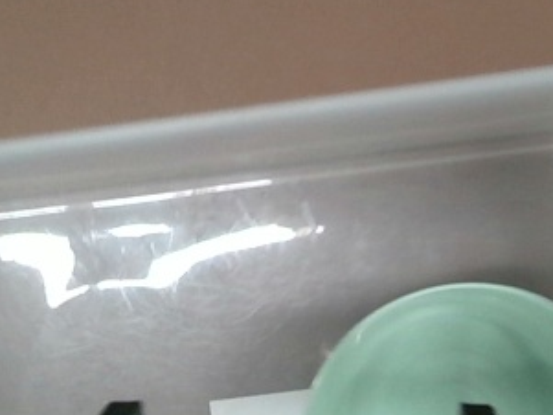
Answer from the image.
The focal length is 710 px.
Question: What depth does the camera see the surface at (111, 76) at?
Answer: About 30.5 cm.

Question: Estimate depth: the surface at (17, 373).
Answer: Approximately 30.8 cm.

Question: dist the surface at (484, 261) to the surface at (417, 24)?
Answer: Straight line: 10.2 cm.

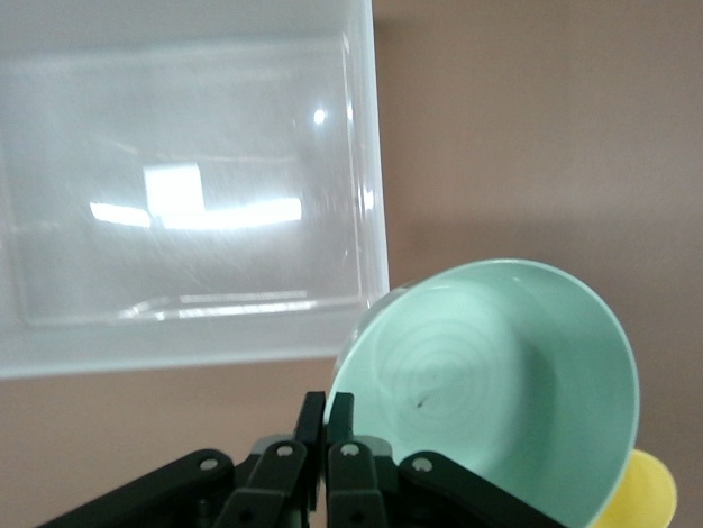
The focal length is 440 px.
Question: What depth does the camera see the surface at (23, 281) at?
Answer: About 36.5 cm.

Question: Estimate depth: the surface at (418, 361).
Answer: Approximately 18.9 cm.

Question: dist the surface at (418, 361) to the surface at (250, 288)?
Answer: Straight line: 21.2 cm.

